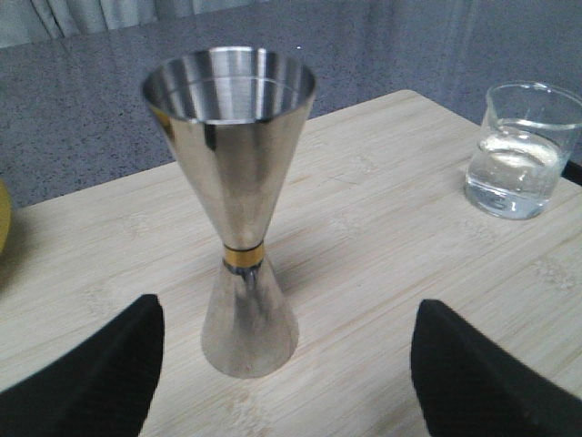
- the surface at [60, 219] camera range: 0.25 meters.
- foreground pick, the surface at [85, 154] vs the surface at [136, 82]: The surface at [85, 154].
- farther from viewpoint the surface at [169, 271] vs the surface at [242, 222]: The surface at [169, 271].
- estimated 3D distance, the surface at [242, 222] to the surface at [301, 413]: 0.08 meters.
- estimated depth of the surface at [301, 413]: 0.16 meters.
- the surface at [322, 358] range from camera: 0.18 meters.
